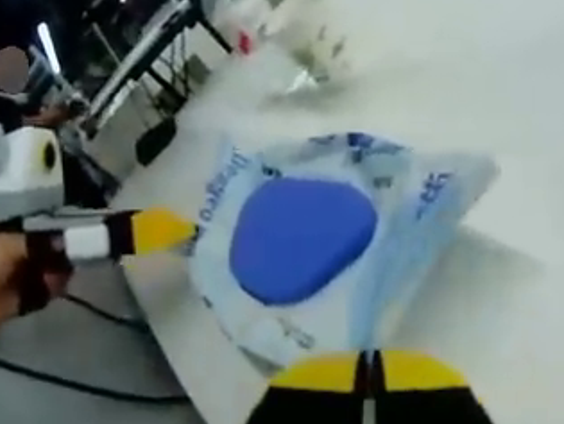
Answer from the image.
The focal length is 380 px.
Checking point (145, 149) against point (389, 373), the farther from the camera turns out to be point (145, 149).
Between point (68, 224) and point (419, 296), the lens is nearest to point (419, 296).
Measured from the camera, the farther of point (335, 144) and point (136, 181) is point (136, 181).
